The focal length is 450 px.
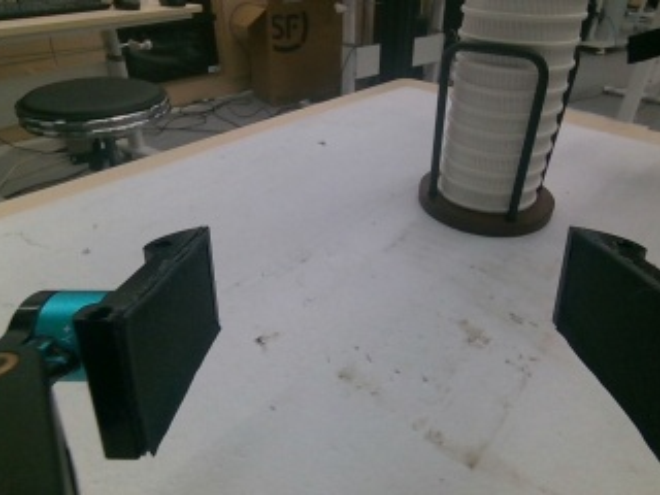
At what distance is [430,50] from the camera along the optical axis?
2.541m

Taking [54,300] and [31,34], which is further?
[31,34]

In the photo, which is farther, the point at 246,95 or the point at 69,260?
the point at 246,95

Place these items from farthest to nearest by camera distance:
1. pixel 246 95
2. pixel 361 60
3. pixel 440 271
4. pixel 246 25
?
pixel 246 95, pixel 246 25, pixel 361 60, pixel 440 271

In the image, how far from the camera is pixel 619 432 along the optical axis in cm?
19.2

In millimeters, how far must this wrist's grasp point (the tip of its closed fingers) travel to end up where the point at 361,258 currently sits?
190

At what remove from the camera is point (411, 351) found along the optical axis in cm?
23.2

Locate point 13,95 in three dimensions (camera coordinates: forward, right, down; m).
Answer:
(1.563, -1.091, -0.523)

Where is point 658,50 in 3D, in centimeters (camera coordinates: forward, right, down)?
(35.0, 26.7, -16.0)

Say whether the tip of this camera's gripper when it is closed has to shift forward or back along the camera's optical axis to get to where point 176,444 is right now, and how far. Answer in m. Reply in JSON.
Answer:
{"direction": "forward", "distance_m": 0.077}

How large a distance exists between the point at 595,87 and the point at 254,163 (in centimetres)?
330.0

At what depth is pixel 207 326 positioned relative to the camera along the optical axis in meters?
0.097

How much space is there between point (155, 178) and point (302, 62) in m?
2.352

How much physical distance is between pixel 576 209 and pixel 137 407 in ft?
1.236

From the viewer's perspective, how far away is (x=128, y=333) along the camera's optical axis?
0.066 meters

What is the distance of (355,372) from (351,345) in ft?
0.059

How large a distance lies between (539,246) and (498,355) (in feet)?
0.396

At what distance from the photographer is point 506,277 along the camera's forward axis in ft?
0.933

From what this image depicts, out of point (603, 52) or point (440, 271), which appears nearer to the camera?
point (440, 271)

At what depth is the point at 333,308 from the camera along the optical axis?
0.857ft

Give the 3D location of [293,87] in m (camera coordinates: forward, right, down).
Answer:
(2.590, -0.207, -0.926)

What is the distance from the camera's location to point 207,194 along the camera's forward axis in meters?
0.378

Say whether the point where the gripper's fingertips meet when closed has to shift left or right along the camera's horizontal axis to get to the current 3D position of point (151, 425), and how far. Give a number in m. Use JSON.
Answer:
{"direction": "left", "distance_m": 0.043}

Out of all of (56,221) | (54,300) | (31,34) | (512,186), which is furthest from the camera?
(31,34)

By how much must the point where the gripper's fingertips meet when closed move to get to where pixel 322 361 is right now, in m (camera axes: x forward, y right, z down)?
(0.115, -0.018, 0.052)

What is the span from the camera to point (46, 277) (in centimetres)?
28.7

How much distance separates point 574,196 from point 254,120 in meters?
2.200
